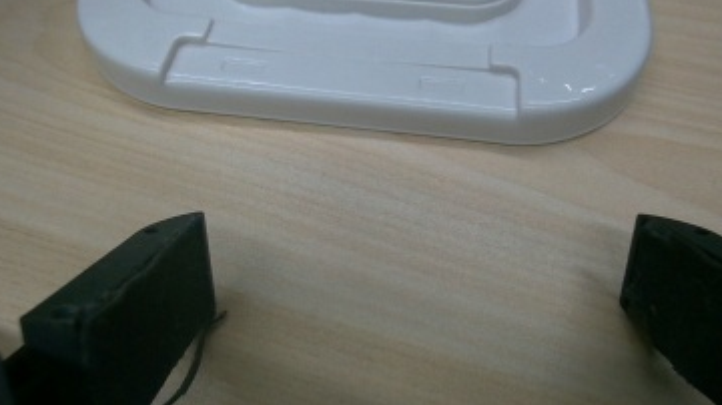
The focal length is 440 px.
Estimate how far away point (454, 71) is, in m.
0.116
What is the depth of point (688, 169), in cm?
11.4
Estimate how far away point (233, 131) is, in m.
0.120
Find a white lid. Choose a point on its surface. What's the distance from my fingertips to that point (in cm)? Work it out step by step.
Where the fingertips would meet: at (412, 225), depth ≈ 11.2 cm
White lid: at (376, 51), depth ≈ 12.5 cm
Ahead = object depth - fingertip depth = 12.5 - 11.2 = 1.3 cm
Right of the fingertips ≈ -0.9 cm
Down from the fingertips ≈ -4.9 cm
Distance = sqrt(ahead^2 + right^2 + down^2) = sqrt(1.3^2 + (-0.9)^2 + (-4.9)^2) = 5.1 cm
